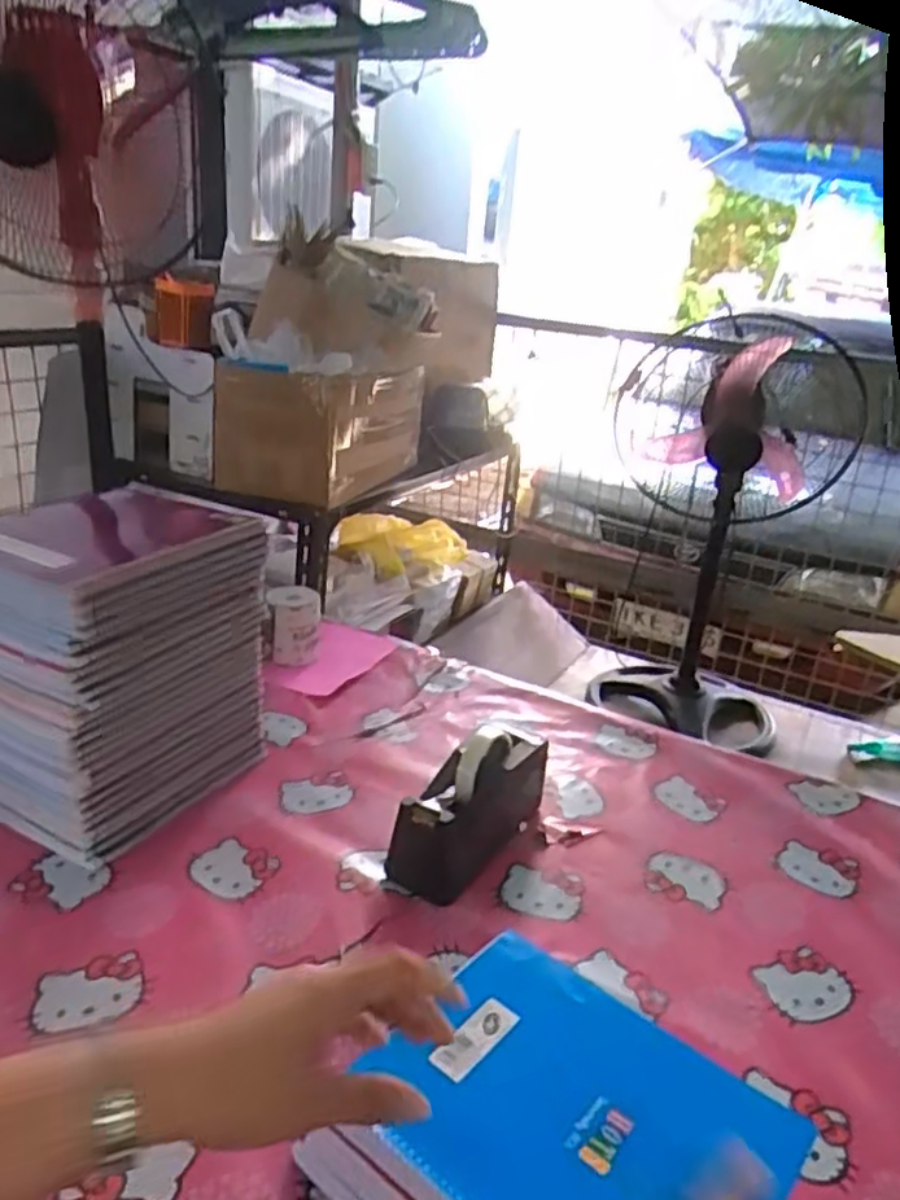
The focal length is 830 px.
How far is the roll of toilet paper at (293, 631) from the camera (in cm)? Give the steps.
Edges: (292, 585), (298, 667)
Physical size ≈ 12.0 cm
Apparent size = √((298 - 292)² + (667 - 585)²) = 82 px
Depth = focal length · physical size / apparent size = 830 · 12.0 / 82 = 121.5 cm
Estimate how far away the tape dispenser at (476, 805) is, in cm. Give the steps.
Edges: (537, 738), (396, 889)
Physical size ≈ 21.6 cm
Apparent size = √((537 - 396)² + (889 - 738)²) = 207 px
Depth = focal length · physical size / apparent size = 830 · 21.6 / 207 = 86.6 cm
